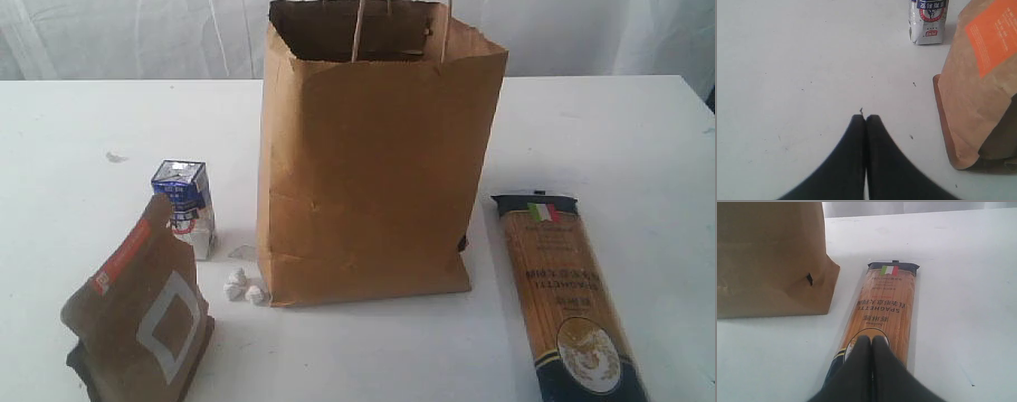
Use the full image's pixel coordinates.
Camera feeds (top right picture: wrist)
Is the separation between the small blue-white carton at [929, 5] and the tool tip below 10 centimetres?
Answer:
No
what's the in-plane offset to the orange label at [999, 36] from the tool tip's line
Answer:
Right by 9.8 centimetres, up by 2.6 centimetres
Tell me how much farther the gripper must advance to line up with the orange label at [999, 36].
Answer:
8.2 centimetres
